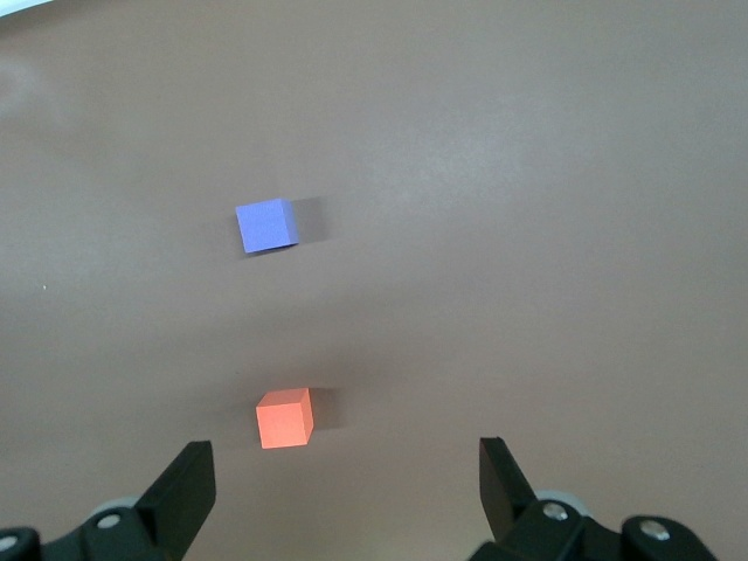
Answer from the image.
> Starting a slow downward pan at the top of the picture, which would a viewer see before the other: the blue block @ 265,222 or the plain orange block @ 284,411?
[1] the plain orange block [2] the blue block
[2] the blue block
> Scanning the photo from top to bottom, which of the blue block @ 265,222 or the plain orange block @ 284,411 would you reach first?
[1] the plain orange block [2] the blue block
[2] the blue block
